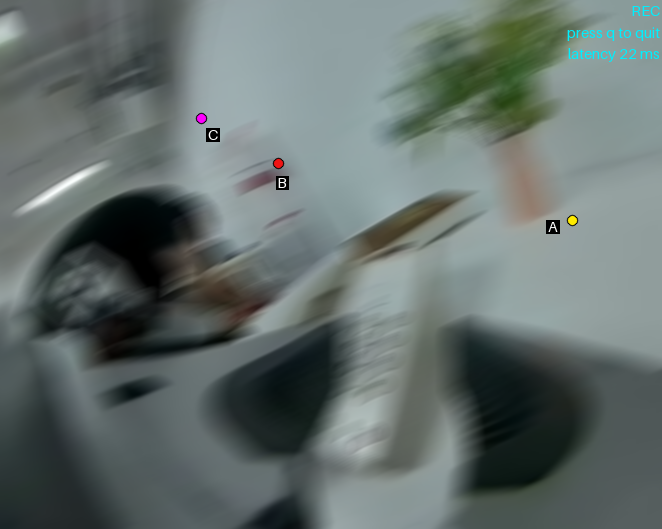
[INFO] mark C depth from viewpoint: 160.2 centimetres
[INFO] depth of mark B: 101.7 centimetres
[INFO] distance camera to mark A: 18.8 centimetres
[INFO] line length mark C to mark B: 124.9 centimetres
